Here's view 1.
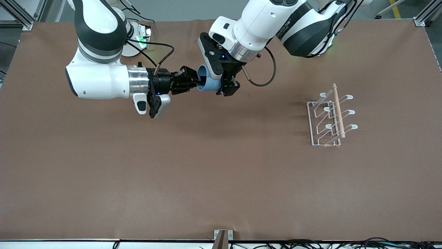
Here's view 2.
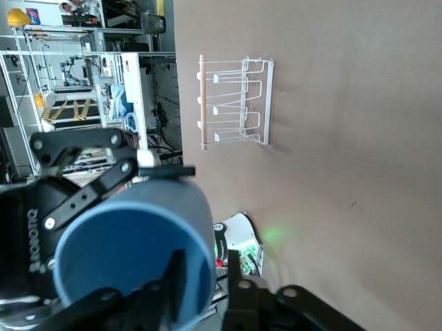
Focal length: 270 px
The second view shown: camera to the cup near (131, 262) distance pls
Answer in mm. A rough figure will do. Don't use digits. one hundred seventy-three millimetres
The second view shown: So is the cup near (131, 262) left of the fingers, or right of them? left
